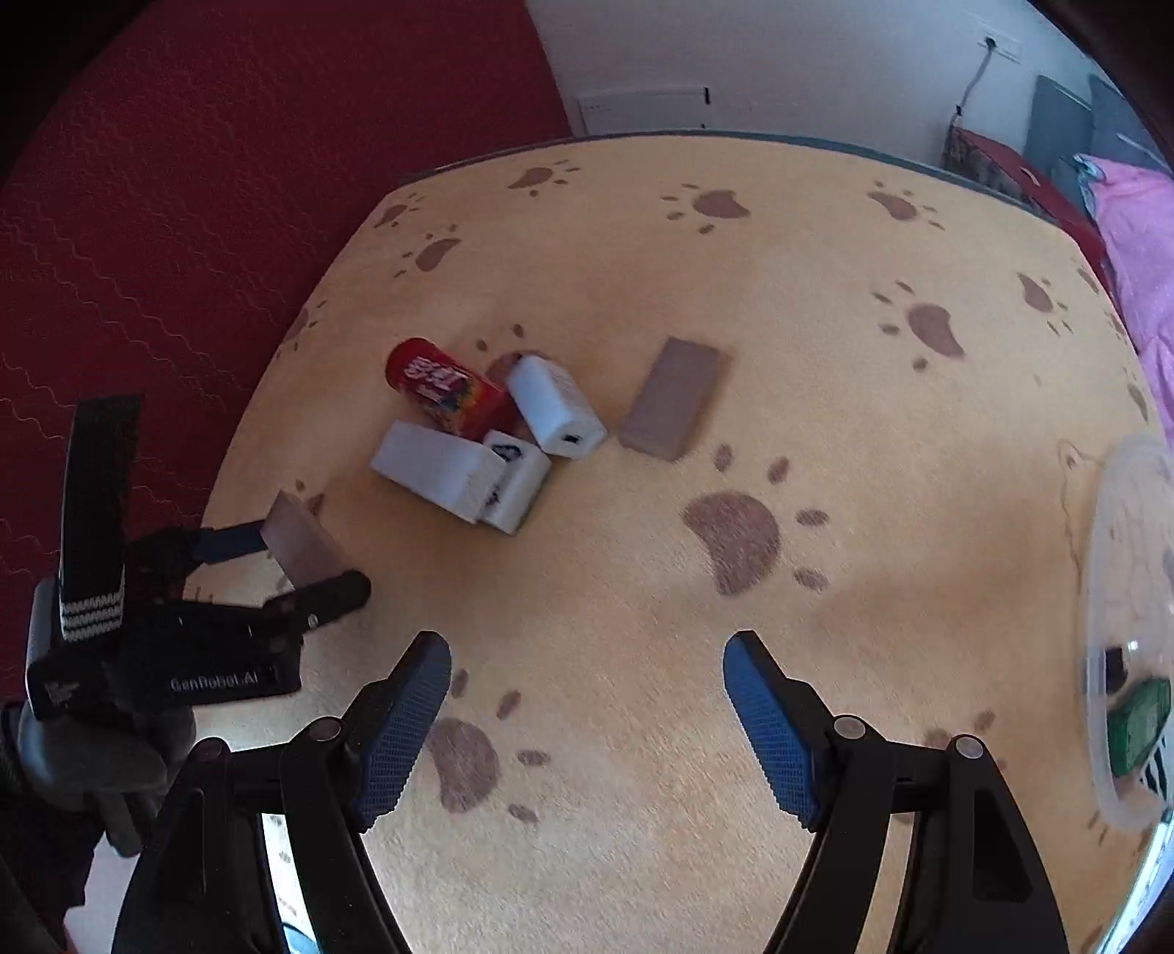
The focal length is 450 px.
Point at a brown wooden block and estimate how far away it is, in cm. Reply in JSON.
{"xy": [658, 425], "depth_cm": 19.0}
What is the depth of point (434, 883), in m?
0.156
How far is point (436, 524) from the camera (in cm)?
21.6
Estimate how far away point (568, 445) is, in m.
0.198
